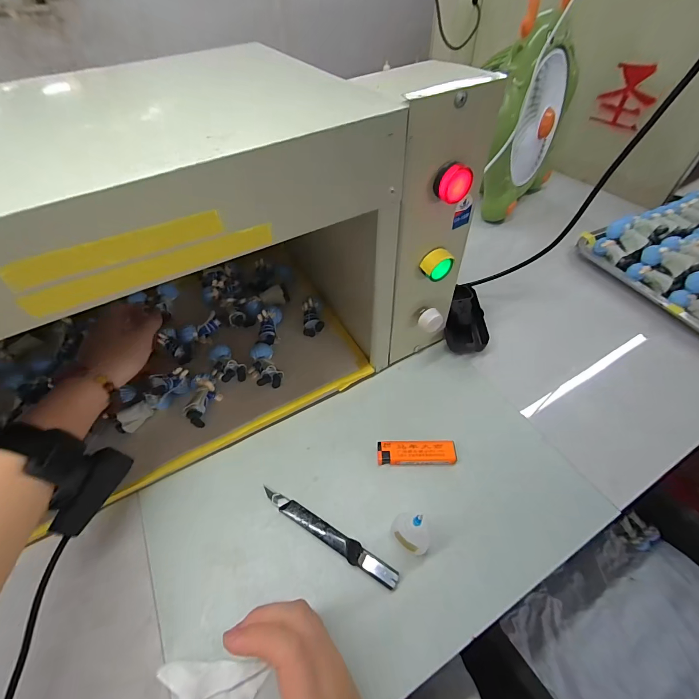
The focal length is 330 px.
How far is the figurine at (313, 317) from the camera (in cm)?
44.4
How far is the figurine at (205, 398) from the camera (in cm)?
38.2
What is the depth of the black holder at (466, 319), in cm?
44.2
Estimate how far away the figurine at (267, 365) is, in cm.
41.3
